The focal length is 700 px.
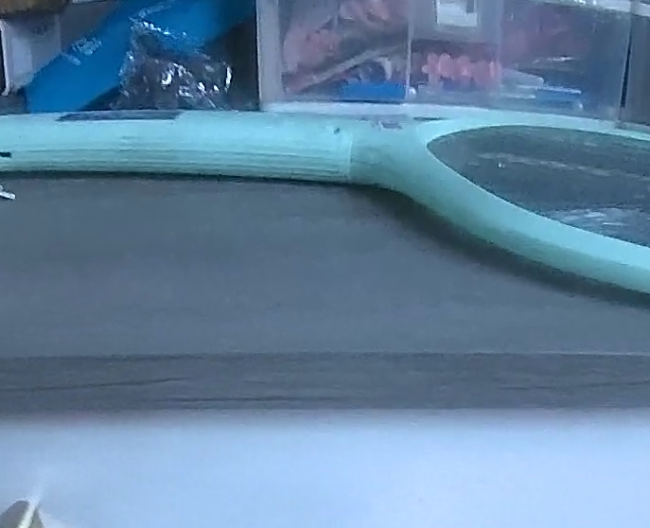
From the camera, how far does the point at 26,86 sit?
499mm

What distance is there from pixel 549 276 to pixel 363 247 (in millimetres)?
57

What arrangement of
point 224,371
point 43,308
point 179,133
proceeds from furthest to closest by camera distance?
point 179,133 > point 43,308 > point 224,371

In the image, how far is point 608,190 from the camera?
23.1cm

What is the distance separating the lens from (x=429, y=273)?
0.651ft

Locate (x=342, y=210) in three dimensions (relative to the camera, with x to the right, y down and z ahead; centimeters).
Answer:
(0.6, -1.9, 24.7)

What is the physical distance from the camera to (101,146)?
0.29 meters

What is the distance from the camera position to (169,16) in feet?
1.46

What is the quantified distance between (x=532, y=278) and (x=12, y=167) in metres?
0.24

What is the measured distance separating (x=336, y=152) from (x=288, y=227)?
0.181 feet

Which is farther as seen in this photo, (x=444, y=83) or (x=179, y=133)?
(x=444, y=83)

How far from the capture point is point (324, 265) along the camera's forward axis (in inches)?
7.96

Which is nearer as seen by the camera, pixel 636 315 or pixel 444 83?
pixel 636 315

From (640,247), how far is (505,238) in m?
0.04

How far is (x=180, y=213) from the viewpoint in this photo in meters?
0.24

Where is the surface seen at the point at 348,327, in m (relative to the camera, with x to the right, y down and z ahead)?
(0.006, 0.015, 0.168)

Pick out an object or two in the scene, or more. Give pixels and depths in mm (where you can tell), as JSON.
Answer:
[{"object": "drawer", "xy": [303, 506]}, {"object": "swatter", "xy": [397, 176], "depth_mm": 254}]

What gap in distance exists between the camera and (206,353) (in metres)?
0.16
